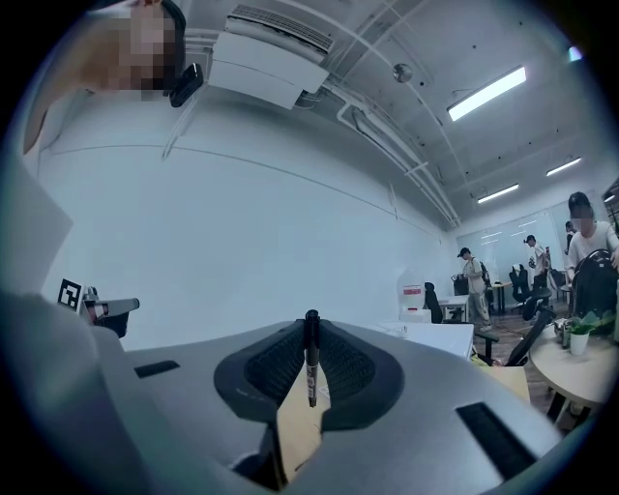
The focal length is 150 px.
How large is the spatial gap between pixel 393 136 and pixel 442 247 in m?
3.466

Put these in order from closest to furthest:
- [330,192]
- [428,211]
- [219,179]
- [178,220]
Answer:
[178,220], [219,179], [330,192], [428,211]

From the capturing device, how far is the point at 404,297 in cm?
149.7

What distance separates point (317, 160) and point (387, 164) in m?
1.735

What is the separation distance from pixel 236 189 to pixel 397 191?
8.075 feet

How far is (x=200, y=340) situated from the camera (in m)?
0.601

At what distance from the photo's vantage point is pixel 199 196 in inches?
29.63

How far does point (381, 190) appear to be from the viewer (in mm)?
1883

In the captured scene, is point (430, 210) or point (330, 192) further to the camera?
point (430, 210)

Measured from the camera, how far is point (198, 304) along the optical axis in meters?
0.647

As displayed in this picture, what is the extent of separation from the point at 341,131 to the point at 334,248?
1.708 m

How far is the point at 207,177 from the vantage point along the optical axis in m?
0.794

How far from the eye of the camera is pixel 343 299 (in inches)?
44.84

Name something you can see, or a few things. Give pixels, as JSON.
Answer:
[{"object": "pen", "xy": [311, 360]}]

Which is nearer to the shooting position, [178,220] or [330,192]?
[178,220]

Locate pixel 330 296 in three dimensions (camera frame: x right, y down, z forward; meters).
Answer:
(0.147, 0.368, 1.079)

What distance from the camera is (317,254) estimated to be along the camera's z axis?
3.610ft

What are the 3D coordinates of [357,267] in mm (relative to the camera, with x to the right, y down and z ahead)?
(422, 175, 1289)
